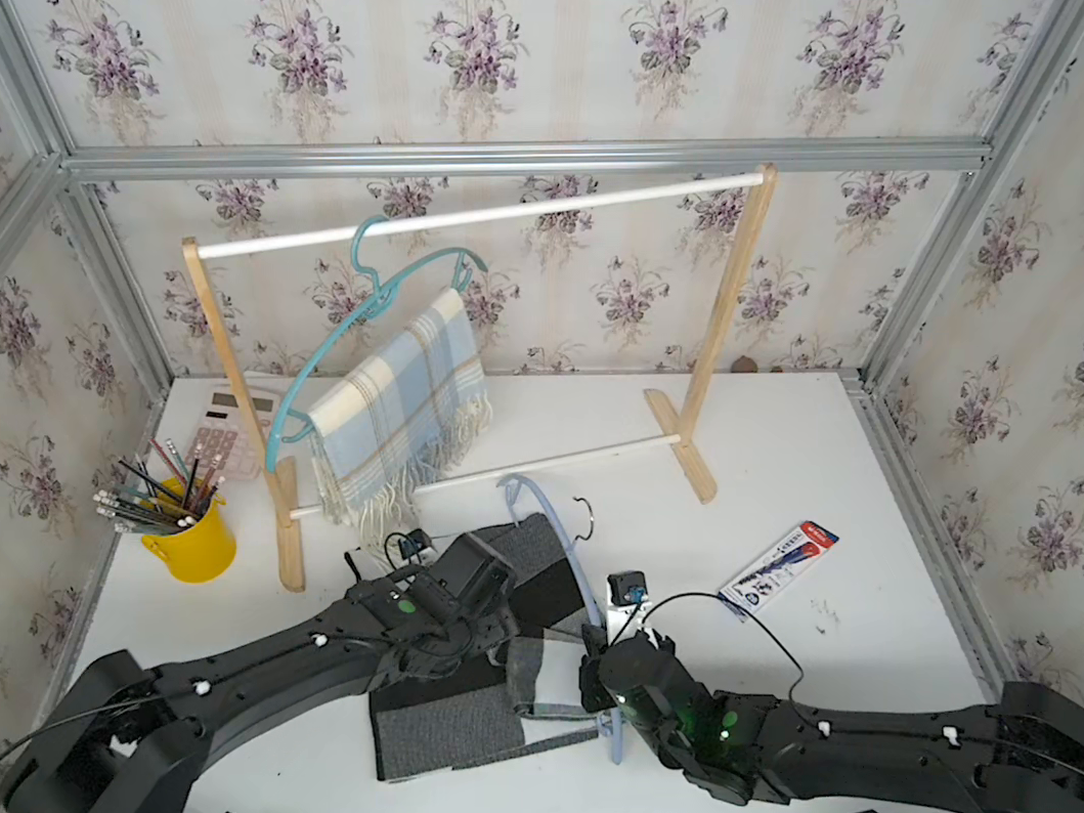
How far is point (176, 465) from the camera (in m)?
0.947
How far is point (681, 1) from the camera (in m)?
0.859
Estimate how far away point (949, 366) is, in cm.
109.3
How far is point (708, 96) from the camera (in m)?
0.939
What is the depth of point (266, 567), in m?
1.001
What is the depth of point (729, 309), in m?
0.918
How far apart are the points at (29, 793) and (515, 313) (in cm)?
89.7
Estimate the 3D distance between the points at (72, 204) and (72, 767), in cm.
79.3
